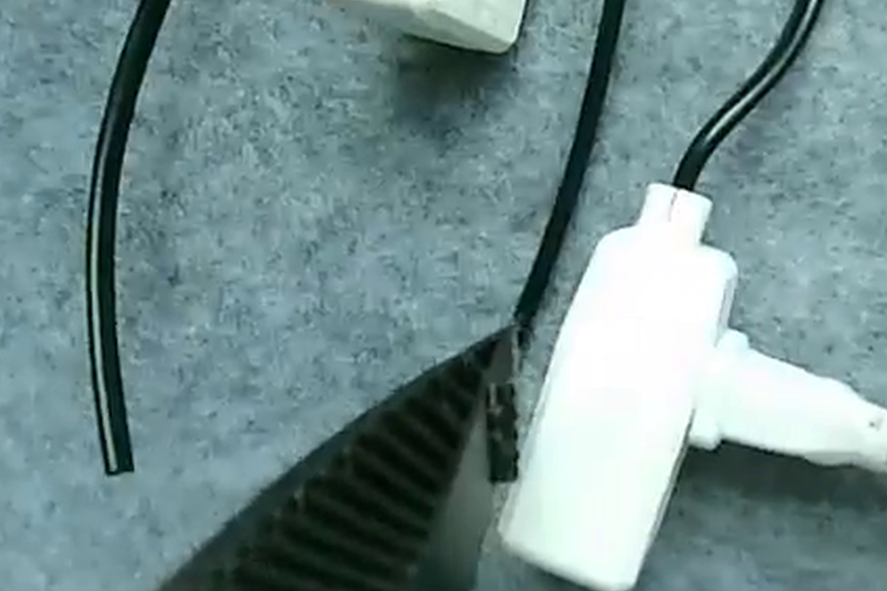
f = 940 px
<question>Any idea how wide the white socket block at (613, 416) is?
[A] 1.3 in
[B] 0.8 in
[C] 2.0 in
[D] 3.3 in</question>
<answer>[B] 0.8 in</answer>
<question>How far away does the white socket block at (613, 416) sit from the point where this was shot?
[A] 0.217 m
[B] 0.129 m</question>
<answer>[B] 0.129 m</answer>
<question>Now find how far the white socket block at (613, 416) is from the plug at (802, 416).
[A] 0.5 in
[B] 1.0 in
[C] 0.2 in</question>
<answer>[B] 1.0 in</answer>
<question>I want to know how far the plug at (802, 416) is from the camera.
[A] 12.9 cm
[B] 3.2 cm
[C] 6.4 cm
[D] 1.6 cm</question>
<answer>[A] 12.9 cm</answer>
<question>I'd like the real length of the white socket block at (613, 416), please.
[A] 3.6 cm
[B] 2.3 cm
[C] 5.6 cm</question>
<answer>[C] 5.6 cm</answer>
